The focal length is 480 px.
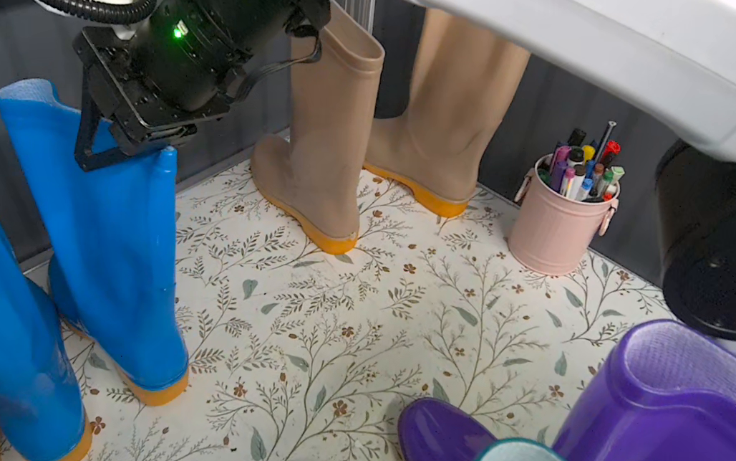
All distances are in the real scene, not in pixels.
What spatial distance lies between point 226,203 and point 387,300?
27.4 centimetres

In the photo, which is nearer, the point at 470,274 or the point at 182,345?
the point at 182,345

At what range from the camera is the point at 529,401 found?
1.740ft

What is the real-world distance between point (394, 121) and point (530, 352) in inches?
14.17

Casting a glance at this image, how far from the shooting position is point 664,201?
282 mm

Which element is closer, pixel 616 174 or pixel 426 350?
pixel 426 350

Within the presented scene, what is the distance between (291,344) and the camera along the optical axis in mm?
537

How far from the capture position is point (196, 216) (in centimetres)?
66.0

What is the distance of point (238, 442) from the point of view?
1.483 feet

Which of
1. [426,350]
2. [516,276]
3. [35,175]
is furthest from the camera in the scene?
[516,276]

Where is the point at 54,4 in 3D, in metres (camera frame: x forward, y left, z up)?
(0.218, 0.154, 0.103)

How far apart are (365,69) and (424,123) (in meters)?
0.241

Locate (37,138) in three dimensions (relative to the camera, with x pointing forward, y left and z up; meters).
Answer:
(0.329, 0.245, 0.064)

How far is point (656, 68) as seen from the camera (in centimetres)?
22.0

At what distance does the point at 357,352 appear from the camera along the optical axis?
1.776 ft

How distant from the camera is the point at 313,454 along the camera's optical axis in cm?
45.6

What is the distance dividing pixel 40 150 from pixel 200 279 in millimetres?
278

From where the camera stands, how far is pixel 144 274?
34.9 centimetres

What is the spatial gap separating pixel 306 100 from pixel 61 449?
1.313 ft

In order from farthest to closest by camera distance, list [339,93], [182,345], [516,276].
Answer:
[516,276]
[339,93]
[182,345]

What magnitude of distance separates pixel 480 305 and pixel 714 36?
0.436 metres

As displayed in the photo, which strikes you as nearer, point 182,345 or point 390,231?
point 182,345

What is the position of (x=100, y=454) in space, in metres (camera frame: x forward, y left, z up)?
(0.424, 0.254, -0.199)
